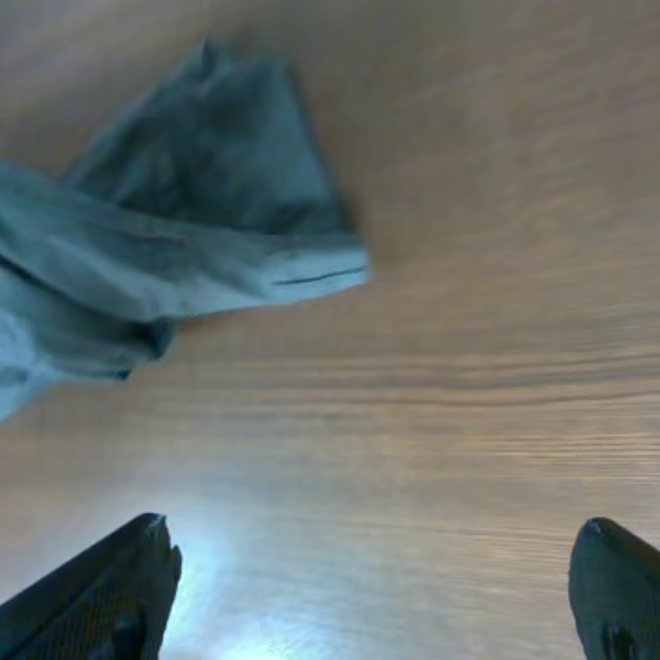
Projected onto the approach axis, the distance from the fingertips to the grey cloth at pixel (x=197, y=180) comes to 33 centimeters.
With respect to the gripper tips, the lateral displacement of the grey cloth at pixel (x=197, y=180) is 12 centimeters to the left.
